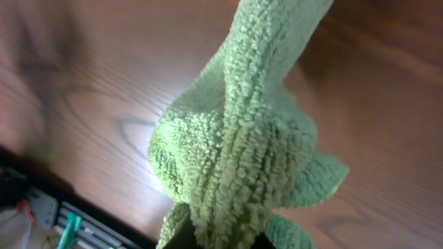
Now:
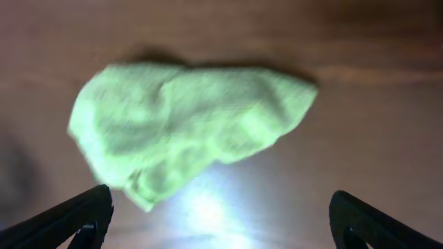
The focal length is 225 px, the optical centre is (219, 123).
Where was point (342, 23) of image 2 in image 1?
[427, 16]
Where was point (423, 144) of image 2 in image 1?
[430, 141]
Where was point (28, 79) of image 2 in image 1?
out of view
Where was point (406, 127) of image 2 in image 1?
[425, 124]
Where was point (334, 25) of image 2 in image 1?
[419, 16]
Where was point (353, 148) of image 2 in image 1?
[376, 125]
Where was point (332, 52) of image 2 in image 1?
[403, 39]
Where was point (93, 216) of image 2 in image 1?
on the gripper
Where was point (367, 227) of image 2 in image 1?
on the gripper
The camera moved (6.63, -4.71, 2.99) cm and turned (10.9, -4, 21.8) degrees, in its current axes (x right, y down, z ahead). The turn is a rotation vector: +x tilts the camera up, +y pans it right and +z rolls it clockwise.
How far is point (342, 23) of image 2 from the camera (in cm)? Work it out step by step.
In image 1: (427, 16)
Lens distortion: small
Corrected for the turn = (427, 16) rotated by (-10.9, 4, -21.8) degrees = (389, -8)
Shift in x = 389 - 342 = 47 px
Pixels from centre = 389 - 219 = 170 px
Depth = (focal length * move right - pixels from centre * move ahead) / shift = (225 * 6.63 - 170 * 2.99) / 47 = (1491.75 - 508.3) / 47 = 983.45 / 47 = 20.9 cm
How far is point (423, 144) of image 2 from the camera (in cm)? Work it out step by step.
In image 1: (430, 141)
Lens distortion: small
Corrected for the turn = (430, 141) rotated by (-10.9, 4, -21.8) degrees = (460, 97)
Shift in y = 97 - 144 = -47 px
Pixels from centre = 97 - 123 = -26 px
Depth = (focal length * move down - pixels from centre * move ahead) / shift = (225 * (-4.71) - (-26) * 2.99) / (-47) = (-1059.75 - (-77.74)) / (-47) = -982.01 / (-47) = 20.9 cm
